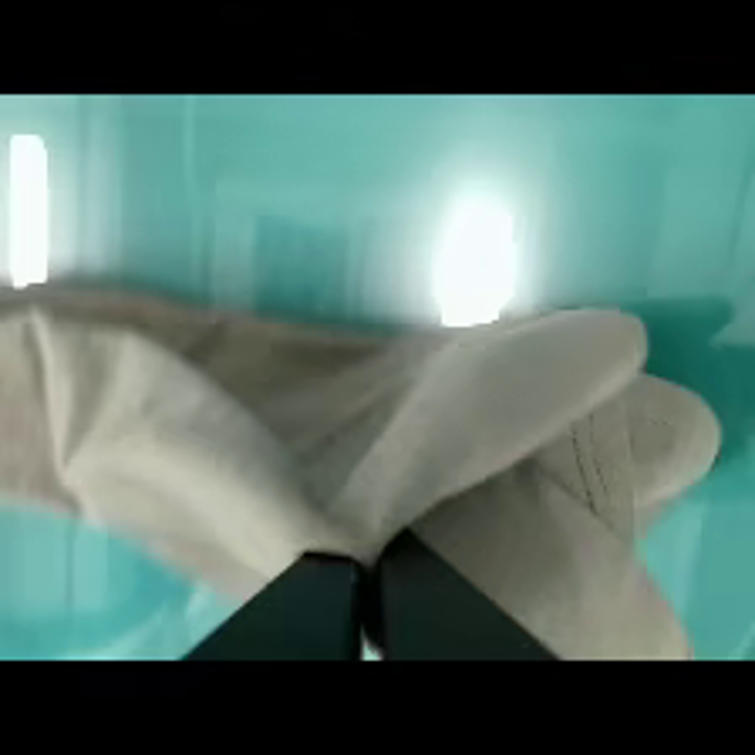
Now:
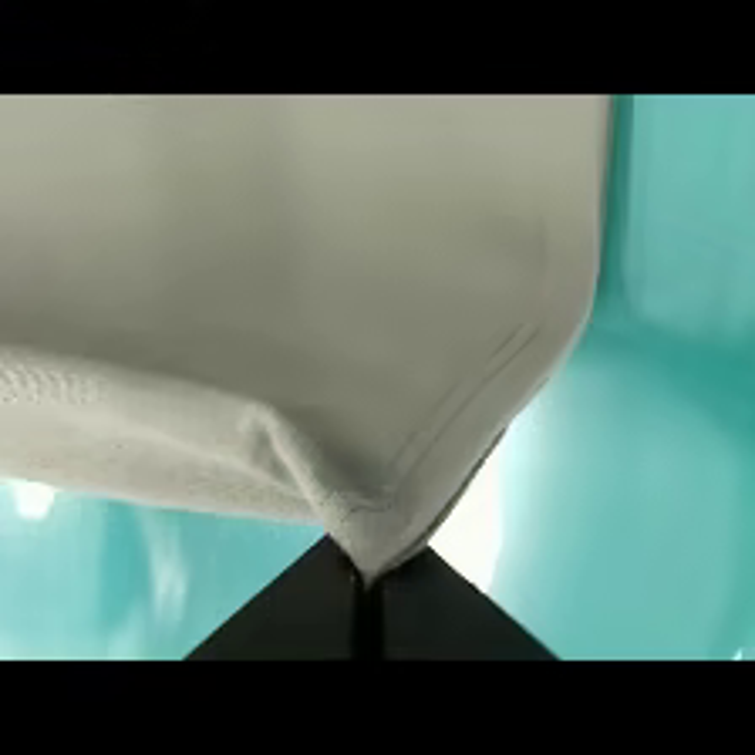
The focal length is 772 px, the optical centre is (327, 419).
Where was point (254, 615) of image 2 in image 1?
on the gripper
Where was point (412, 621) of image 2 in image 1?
on the gripper
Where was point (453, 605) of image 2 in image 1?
on the gripper
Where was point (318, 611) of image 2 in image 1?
on the gripper
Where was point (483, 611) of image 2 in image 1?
on the gripper
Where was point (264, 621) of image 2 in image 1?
on the gripper
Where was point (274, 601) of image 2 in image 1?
on the gripper
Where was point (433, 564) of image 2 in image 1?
on the gripper
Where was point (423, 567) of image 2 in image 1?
on the gripper
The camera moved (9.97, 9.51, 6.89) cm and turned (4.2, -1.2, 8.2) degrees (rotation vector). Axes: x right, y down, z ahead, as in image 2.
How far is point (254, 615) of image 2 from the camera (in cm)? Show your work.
Match in image 1: it moves with the camera, so can't triangulate
Depth by eye ≈ 11.9 cm
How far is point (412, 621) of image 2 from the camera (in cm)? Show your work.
Match in image 1: it moves with the camera, so can't triangulate
Depth by eye ≈ 11.5 cm
